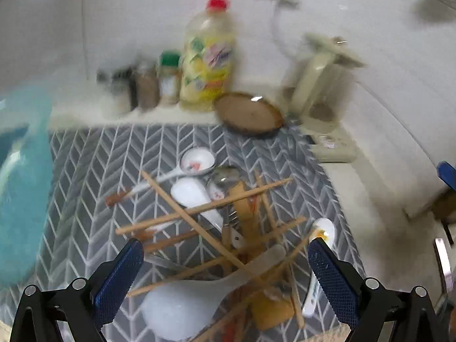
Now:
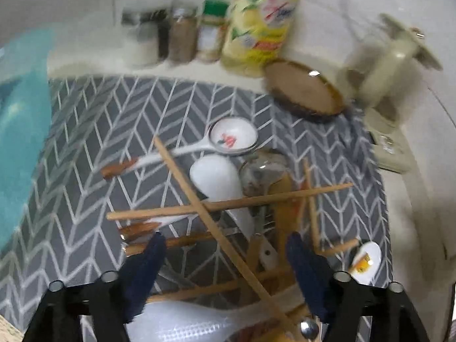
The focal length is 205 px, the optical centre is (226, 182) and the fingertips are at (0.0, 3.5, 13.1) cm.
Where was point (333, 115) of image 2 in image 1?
[276, 129]
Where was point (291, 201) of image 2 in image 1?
[249, 201]
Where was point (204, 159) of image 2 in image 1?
[179, 182]
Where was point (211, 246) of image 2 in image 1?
[196, 240]
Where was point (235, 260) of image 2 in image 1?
[215, 245]
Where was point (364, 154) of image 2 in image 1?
[304, 154]
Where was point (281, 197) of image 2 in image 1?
[238, 197]
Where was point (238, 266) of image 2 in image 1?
[218, 249]
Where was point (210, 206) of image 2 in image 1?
[190, 211]
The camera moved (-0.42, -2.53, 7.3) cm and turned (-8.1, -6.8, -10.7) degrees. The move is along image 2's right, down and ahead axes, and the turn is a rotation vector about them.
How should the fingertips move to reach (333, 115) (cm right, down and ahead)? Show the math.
Same point in image 1: (276, 129)
Lens distortion: too large to triangulate
Depth ~ 26.4 cm
Right of the camera ~ 16.1 cm
Down from the camera ~ -10.1 cm
From the fingertips = (right, down, depth) - fingertips = (16.1, -10.1, 26.4) - (0.0, 3.5, 13.1) = (16.1, -13.6, 13.3) cm
Is that point where the fingertips would close? no
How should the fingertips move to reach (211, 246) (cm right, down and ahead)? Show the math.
Same point in image 1: (196, 240)
Lens distortion: small
Without the rotation = (196, 240) rotated by (8.1, 6.8, 10.7) degrees = (214, 205)
Disparity in y = 205 - 246 = -41 px
Pixels from centre = 205 - 182 = 23 px
Depth = (focal length * move down - pixels from centre * move ahead) / disparity = (205 * (-2.53) - 23 * 7.3) / (-41) = (-518.65 - 167.9) / (-41) = -686.55 / (-41) = 16.7 cm
Right of the camera ~ -1.3 cm
Down from the camera ~ 5.4 cm
From the fingertips = (right, down, depth) - fingertips = (-1.3, 5.4, 16.7) - (0.0, 3.5, 13.1) = (-1.3, 1.9, 3.6) cm
Is that point where the fingertips would close? no
